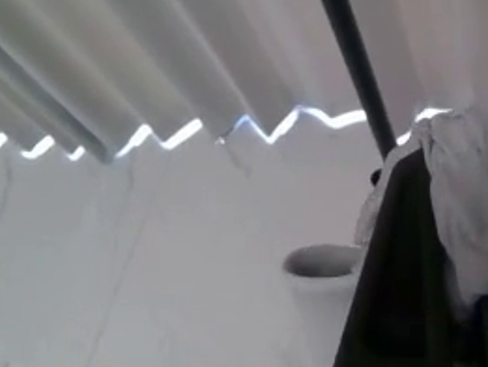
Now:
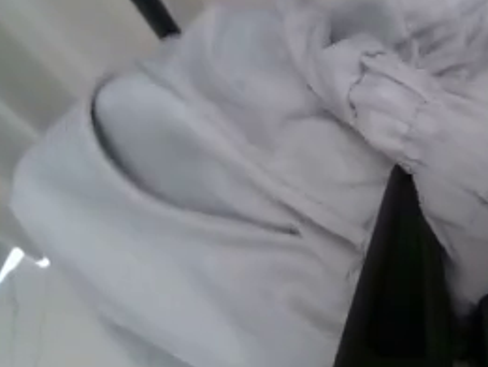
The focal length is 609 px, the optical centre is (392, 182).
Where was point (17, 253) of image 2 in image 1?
[145, 130]
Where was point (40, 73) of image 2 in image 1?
out of view
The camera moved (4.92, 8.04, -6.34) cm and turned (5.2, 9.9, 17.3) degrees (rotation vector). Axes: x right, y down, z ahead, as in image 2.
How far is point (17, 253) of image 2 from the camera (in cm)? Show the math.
Same point in image 1: (145, 130)
Lens distortion: too large to triangulate
Depth ≈ 171.6 cm
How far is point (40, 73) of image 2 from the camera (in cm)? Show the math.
Same point in image 1: out of view, so can't triangulate
Depth ≈ 130.5 cm
